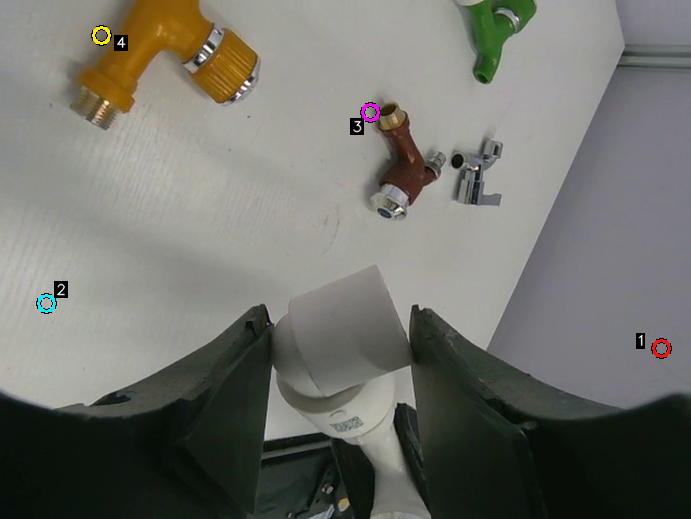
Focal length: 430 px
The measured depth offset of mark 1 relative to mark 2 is 0.399 m.
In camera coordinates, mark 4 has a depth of 0.227 m.
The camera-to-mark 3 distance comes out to 0.379 m.
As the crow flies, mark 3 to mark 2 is 0.284 m.
